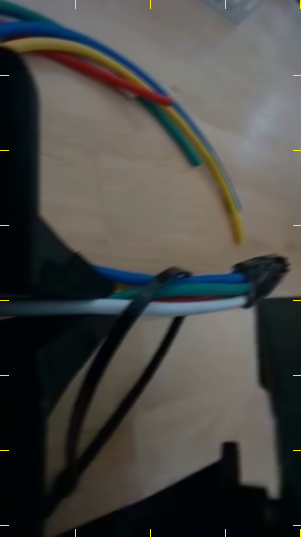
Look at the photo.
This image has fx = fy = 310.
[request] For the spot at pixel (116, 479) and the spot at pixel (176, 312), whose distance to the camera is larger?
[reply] the spot at pixel (116, 479)
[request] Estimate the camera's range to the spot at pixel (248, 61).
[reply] 26.4 cm
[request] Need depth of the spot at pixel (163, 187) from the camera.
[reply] 17.8 cm
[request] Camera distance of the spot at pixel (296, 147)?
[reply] 29.3 cm
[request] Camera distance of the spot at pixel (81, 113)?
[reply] 15.2 cm
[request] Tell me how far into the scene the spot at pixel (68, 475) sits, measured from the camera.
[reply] 12.0 cm
